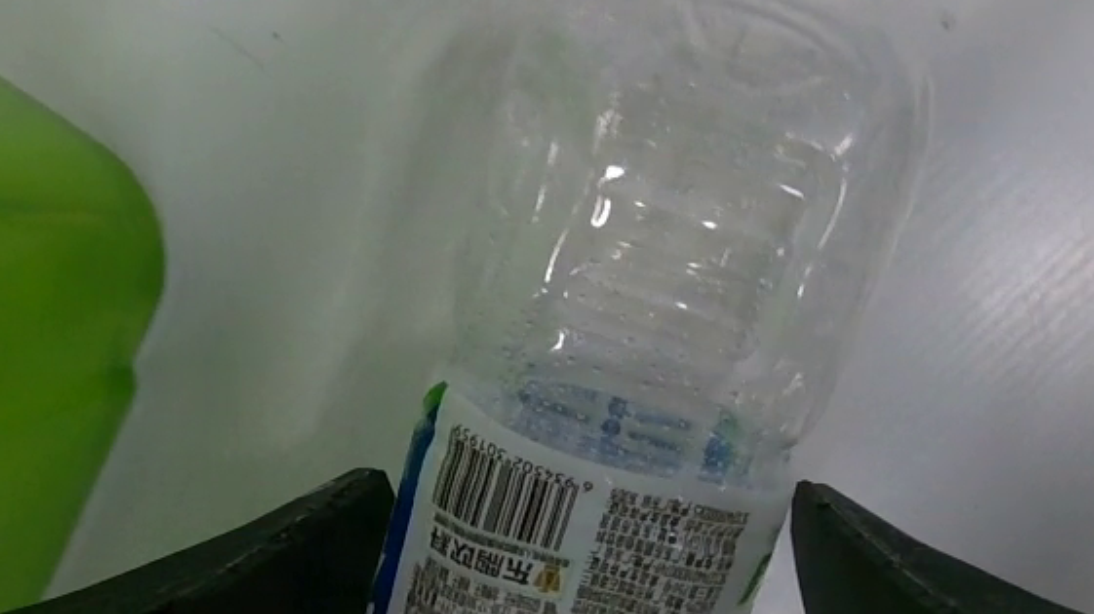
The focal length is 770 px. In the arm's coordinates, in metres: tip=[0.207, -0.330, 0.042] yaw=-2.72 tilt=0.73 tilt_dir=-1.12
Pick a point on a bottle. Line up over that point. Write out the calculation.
Bottle: at (704, 151)
Spot straight below the gripper: (585, 496)
Offset right in the image ≈ 0.023 m
Offset up in the image ≈ 0.069 m
Image right, in the arm's axes = (cos(yaw), sin(yaw)) = (cos(-2.72), sin(-2.72)) = (-0.912, -0.409)
Image up, in the arm's axes = (-sin(yaw), cos(yaw)) = (0.409, -0.912)
Move = offset right × image right + offset up × image up = 0.023 × (-0.912, -0.409) + 0.069 × (0.409, -0.912) = (0.007, -0.072) m
Target = tip + move = (0.207, -0.330) + (0.007, -0.072) = (0.214, -0.402) m
Length of the move = √(0.007² + (-0.072)²) = 0.072 m
Lined up already (within 0.02 m)? 0.072 ≥ 0.02, so no
